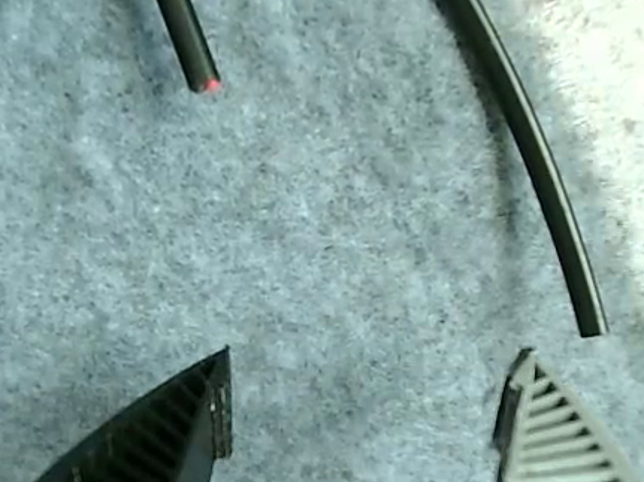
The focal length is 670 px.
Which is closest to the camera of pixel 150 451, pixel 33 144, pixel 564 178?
pixel 150 451

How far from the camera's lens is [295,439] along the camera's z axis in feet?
0.501

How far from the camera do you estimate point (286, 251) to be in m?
0.139

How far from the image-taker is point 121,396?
14.3 cm

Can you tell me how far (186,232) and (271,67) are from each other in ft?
0.117

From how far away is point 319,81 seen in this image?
0.130m

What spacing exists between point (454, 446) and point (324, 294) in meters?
0.052

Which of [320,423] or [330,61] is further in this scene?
[320,423]

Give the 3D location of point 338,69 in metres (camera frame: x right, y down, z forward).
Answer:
(0.003, -0.032, 0.130)

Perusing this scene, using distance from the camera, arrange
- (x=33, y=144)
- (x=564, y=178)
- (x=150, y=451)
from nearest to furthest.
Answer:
(x=150, y=451) < (x=33, y=144) < (x=564, y=178)

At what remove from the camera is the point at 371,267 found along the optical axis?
0.143 meters

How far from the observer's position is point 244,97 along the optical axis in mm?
128

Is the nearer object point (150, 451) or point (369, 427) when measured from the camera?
point (150, 451)

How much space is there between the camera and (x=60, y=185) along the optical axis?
5.00 inches

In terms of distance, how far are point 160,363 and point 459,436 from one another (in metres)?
0.072

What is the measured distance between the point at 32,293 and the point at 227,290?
40 millimetres

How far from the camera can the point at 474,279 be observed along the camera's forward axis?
0.148 meters

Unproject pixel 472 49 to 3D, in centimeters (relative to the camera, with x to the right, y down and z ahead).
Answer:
(2.9, -3.6, 13.4)

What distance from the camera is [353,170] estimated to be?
0.136 metres

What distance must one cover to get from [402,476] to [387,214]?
66 mm

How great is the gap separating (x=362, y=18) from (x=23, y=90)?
64mm

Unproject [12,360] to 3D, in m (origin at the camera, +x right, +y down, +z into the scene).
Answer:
(-0.065, 0.025, 0.136)

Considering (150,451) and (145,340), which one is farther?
(145,340)
